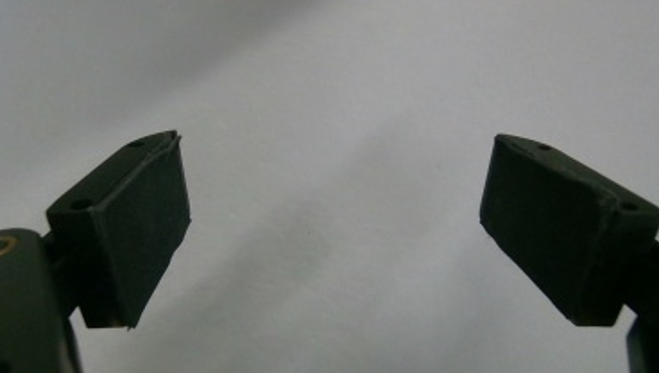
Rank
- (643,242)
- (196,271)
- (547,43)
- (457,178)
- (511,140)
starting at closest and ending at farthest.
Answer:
1. (643,242)
2. (511,140)
3. (196,271)
4. (457,178)
5. (547,43)

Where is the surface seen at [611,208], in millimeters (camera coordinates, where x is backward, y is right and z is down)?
(-70, 49, 4)

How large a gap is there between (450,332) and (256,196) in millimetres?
87

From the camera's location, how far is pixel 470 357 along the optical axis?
0.137 metres

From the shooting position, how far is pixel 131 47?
0.173 meters

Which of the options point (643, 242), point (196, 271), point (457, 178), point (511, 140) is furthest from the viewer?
point (457, 178)

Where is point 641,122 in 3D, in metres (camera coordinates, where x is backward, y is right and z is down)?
(-0.176, 0.137, -0.028)

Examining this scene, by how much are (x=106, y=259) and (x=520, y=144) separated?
9.2 cm

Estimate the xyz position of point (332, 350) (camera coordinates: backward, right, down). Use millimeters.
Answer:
(-134, 1, 57)

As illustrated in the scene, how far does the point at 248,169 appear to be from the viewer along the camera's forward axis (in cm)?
15.6

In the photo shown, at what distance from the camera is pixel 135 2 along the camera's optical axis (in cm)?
18.2

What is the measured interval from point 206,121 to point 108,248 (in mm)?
102

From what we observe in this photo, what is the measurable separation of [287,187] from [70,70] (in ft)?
0.364

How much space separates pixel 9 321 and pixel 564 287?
96mm

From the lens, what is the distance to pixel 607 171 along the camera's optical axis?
166 mm

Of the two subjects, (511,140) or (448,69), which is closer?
(511,140)

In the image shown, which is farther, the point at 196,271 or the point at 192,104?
the point at 192,104

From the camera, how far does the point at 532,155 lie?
8.8 cm

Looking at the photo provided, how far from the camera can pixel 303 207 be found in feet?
0.498

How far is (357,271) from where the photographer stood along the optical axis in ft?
0.473

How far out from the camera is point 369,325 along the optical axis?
0.452ft

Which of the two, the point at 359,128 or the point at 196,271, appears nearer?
the point at 196,271

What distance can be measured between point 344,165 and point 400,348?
71 mm
